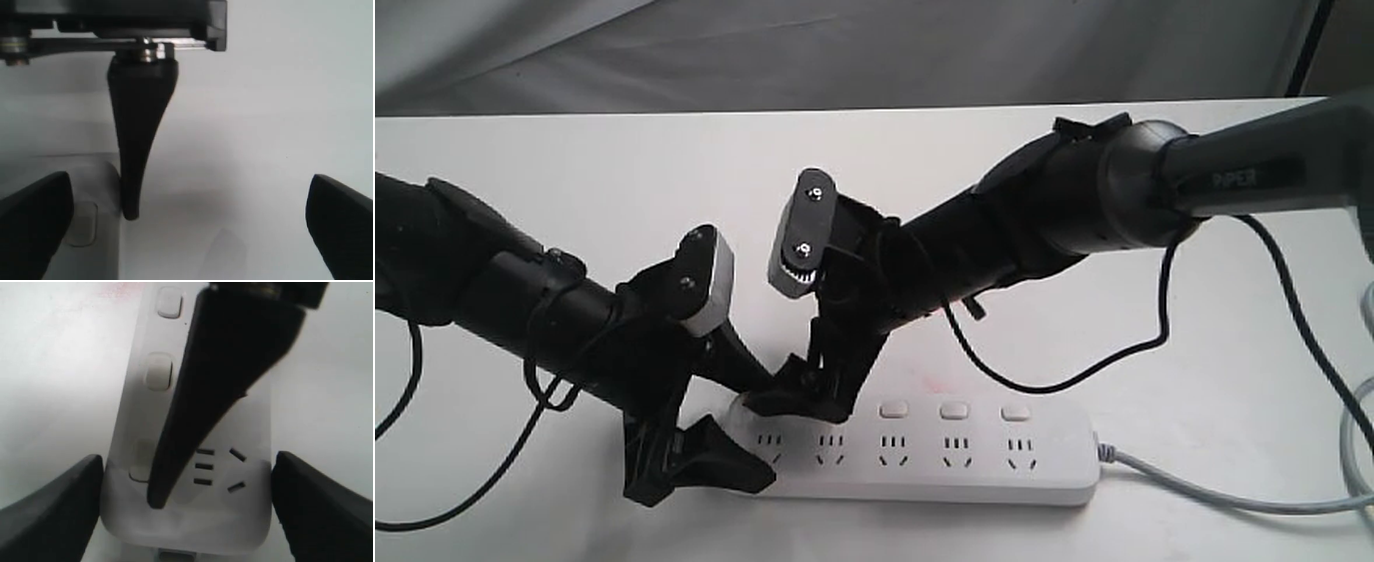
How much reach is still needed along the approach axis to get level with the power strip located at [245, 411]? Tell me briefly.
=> Something like 0.9 centimeters.
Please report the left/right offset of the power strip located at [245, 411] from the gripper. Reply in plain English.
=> 2.3 centimeters right to line up with the power strip located at [245, 411].
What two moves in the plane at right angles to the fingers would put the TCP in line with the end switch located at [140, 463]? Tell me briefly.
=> Just 1.8 centimeters left and 1.5 centimeters up.
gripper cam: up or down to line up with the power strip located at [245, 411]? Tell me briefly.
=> Up, in the image.
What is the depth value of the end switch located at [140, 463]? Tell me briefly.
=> Approximately 10.8 centimeters.
